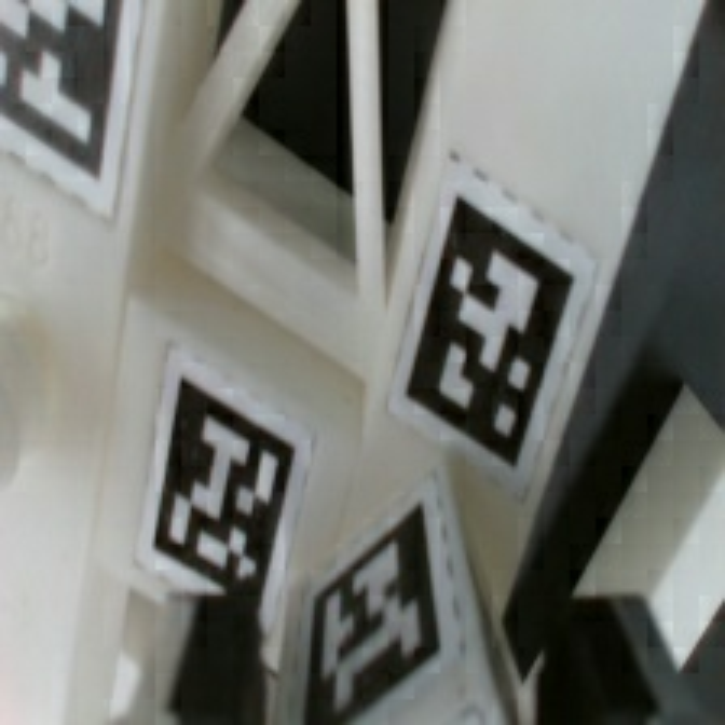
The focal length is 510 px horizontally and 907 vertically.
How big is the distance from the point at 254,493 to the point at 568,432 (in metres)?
0.142

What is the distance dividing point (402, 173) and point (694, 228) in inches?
3.98

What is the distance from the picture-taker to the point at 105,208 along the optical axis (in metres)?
0.078

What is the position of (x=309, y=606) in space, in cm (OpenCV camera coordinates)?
(-0.9, 2.3, 8.2)

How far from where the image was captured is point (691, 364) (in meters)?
0.187

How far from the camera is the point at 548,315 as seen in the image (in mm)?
80

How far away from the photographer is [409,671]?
63mm

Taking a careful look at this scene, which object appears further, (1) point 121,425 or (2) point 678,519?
(2) point 678,519

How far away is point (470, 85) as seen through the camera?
7.4 cm

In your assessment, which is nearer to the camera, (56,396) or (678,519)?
(56,396)

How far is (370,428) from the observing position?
0.280ft

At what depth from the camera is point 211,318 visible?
8.5 cm

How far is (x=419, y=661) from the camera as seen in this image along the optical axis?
0.206 feet

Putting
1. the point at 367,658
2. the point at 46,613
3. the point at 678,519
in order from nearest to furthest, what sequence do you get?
the point at 367,658
the point at 46,613
the point at 678,519

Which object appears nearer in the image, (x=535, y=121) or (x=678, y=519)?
(x=535, y=121)

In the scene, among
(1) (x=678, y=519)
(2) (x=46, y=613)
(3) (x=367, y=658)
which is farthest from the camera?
(1) (x=678, y=519)

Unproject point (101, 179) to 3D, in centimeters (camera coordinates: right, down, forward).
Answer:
(-4.0, -1.5, 7.7)

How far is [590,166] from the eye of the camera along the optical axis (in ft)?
0.247

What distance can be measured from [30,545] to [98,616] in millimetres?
17

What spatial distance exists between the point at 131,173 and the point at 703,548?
0.589ft

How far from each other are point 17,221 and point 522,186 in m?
0.077

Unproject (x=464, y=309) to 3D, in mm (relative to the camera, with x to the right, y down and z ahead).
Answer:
(15, -4, 81)
